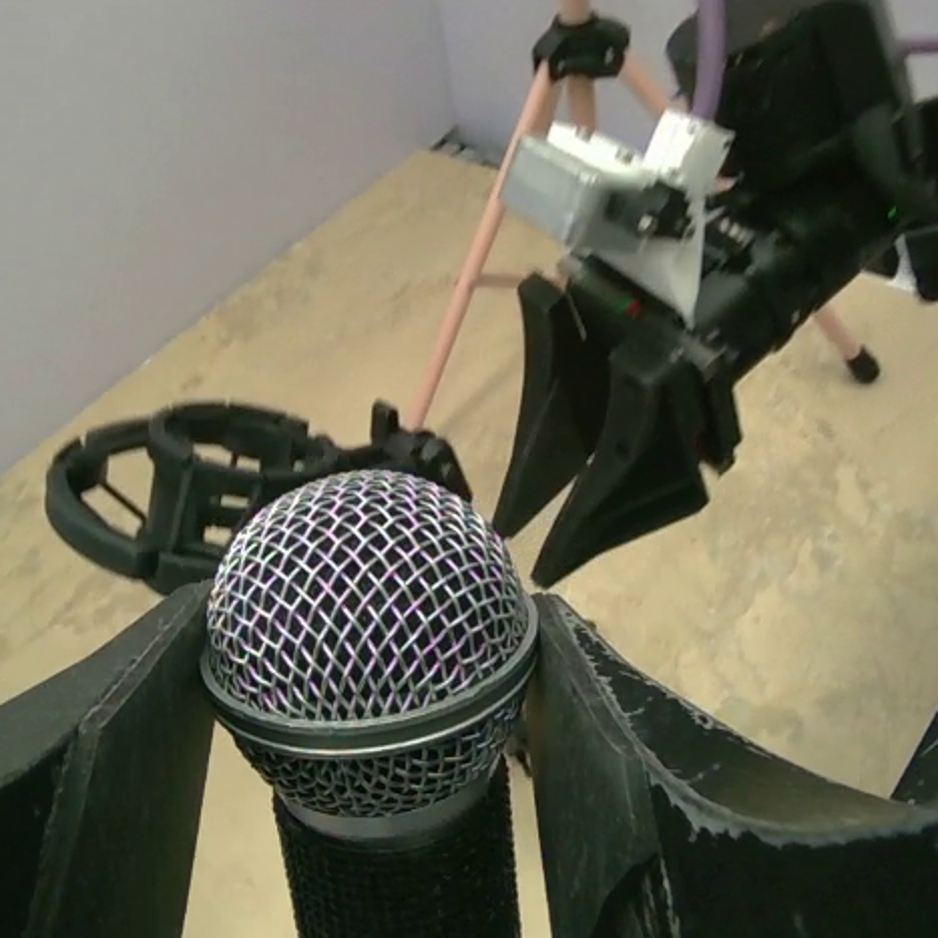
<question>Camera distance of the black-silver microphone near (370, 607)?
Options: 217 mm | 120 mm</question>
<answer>120 mm</answer>
